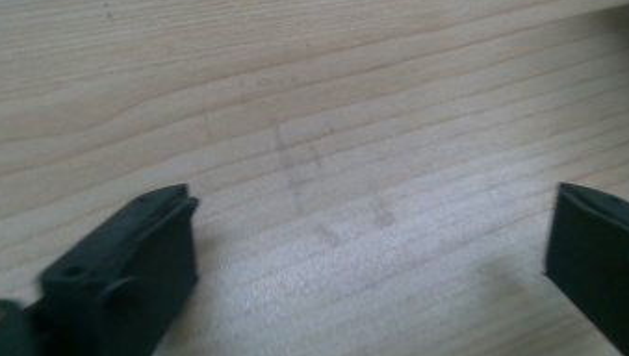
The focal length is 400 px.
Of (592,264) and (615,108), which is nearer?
(592,264)

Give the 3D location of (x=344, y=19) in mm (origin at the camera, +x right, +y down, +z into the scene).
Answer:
(11, -58, 147)

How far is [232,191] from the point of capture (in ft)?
0.377

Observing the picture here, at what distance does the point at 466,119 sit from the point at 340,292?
0.230ft

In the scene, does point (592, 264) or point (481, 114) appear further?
point (481, 114)

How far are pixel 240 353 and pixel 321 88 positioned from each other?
0.272 feet

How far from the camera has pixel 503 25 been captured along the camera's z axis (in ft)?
0.496

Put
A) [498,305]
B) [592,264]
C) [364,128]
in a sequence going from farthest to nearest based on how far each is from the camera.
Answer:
[364,128] → [498,305] → [592,264]

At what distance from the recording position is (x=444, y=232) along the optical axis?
11.2cm

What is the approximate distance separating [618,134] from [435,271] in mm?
84

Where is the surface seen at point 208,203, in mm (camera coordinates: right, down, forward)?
(-29, 7, 113)

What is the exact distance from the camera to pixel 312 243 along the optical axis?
109mm

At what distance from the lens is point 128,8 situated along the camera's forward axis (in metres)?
0.146

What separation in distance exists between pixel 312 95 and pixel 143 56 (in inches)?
2.28

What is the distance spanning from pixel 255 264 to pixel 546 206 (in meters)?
0.086

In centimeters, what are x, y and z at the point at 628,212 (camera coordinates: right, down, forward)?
(5.7, 0.6, 7.1)

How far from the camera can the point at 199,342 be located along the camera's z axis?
9.7 centimetres

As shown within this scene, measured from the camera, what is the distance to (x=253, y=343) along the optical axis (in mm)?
97

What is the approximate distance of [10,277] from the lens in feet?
0.334

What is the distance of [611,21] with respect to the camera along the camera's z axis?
0.155 m

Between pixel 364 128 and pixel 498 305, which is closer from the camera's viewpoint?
pixel 498 305

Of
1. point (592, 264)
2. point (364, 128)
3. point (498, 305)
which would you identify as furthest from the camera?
point (364, 128)

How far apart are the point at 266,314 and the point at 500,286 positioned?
6.2 cm
